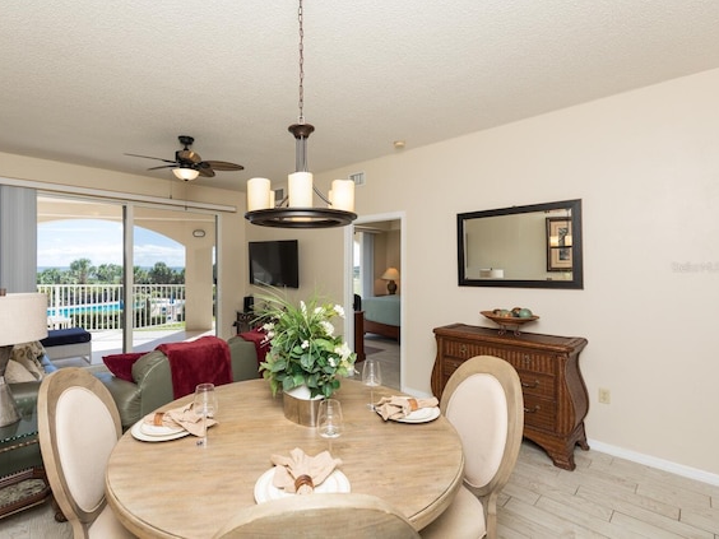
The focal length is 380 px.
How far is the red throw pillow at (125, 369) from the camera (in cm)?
248.4
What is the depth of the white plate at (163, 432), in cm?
139.3
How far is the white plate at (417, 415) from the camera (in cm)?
154.8
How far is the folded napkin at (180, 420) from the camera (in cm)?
147.0
